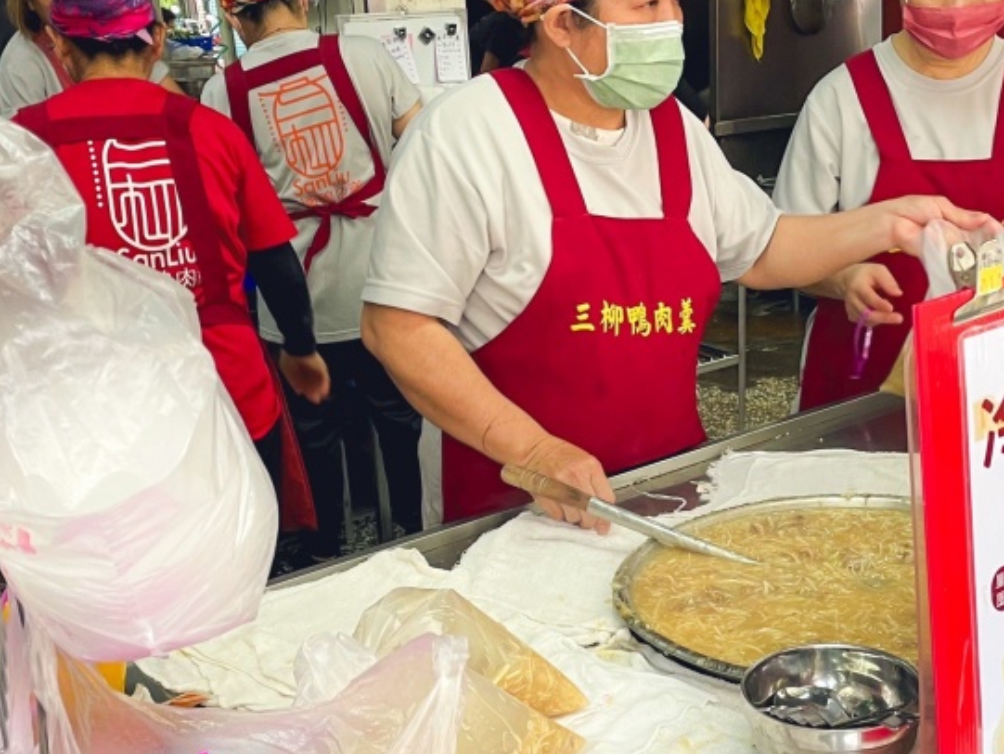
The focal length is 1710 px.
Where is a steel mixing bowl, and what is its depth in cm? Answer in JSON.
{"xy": [834, 743], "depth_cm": 137.2}
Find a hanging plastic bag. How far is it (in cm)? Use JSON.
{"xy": [65, 383], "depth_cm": 106.2}
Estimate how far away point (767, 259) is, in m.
2.475
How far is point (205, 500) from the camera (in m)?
1.070
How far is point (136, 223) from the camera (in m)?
2.947
